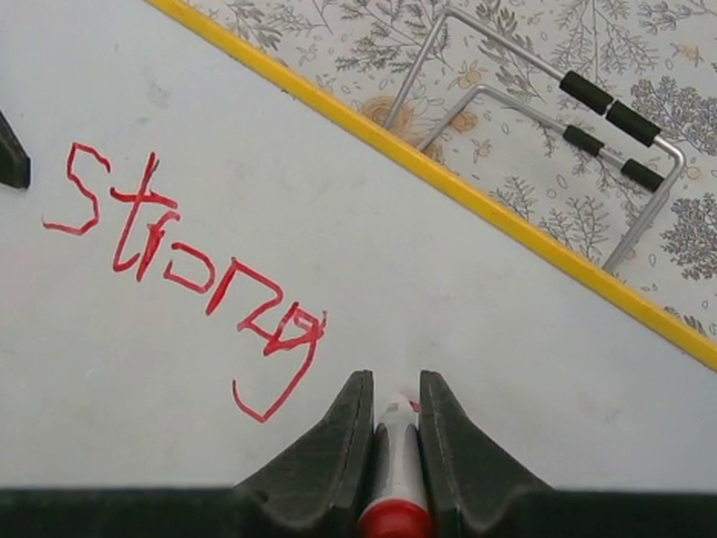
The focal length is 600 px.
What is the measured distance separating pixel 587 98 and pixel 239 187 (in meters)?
0.181

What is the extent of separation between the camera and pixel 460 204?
0.180 m

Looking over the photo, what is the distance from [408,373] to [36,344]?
0.553ft

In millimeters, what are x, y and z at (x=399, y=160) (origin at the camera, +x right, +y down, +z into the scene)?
(13, -33, 186)

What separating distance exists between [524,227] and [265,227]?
0.087 meters

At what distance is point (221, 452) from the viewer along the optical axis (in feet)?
0.776

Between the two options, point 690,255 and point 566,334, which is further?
point 690,255

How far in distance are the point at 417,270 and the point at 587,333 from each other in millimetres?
55

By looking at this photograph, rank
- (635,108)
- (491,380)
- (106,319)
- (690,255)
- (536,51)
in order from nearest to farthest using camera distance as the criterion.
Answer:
(491,380) → (106,319) → (690,255) → (635,108) → (536,51)

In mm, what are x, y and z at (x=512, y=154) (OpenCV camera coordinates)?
(104, -77, 403)

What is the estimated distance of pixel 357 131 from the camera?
18.9 centimetres

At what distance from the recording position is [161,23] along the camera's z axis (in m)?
0.209

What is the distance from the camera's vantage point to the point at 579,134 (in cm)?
39.0

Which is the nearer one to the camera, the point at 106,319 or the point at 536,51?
the point at 106,319

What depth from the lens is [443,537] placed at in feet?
0.223

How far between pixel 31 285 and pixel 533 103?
0.325m

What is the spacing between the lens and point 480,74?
17.08 inches

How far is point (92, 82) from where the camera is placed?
22.5 cm

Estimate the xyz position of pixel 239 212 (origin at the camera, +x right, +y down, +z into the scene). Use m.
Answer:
(-0.040, -0.019, 0.211)

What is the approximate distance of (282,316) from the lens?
0.213 metres

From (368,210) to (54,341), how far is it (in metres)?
0.156

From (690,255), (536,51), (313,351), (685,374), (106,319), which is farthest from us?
(536,51)

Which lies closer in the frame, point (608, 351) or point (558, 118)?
point (608, 351)
